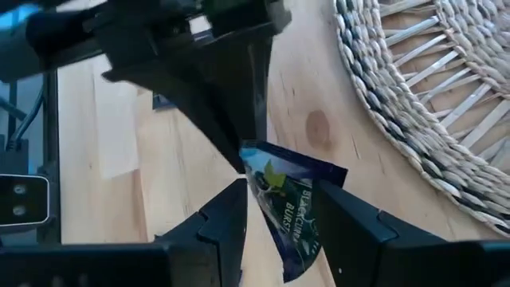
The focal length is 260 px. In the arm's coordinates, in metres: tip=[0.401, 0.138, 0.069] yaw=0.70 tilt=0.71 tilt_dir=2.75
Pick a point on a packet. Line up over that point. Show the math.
Packet: at (284, 171)
Spot straight below the gripper: (290, 189)
Offset right in the image ≈ -0.002 m
Offset up in the image ≈ 0.008 m
Image right, in the arm's axes = (cos(yaw), sin(yaw)) = (cos(0.70), sin(0.70)) = (0.765, 0.644)
Image up, in the arm's axes = (-sin(yaw), cos(yaw)) = (-0.644, 0.765)
Move = offset right · image right + offset up · image up = -0.002 · (0.765, 0.644) + 0.008 · (-0.644, 0.765) = (-0.007, 0.005) m
New position = tip + move = (0.401, 0.138) + (-0.007, 0.005) = (0.394, 0.143) m
Distance to move = √((-0.007)² + 0.005²) = 0.009 m
Already lined up (within 0.02 m)? 0.009 < 0.02, so yes
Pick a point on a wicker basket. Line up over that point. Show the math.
Wicker basket: at (425, 47)
Spot straight below the gripper: (290, 189)
Offset right in the image ≈ 0.078 m
Offset up in the image ≈ 0.095 m
Image right, in the arm's axes = (cos(yaw), sin(yaw)) = (cos(0.70), sin(0.70)) = (0.765, 0.644)
Image up, in the arm's axes = (-sin(yaw), cos(yaw)) = (-0.644, 0.765)
Move = offset right · image right + offset up · image up = 0.078 · (0.765, 0.644) + 0.095 · (-0.644, 0.765) = (-0.002, 0.123) m
New position = tip + move = (0.401, 0.138) + (-0.002, 0.123) = (0.399, 0.261) m
Distance to move = √((-0.002)² + 0.123²) = 0.123 m
Already lined up (within 0.02 m)? 0.123 ≥ 0.02, so no
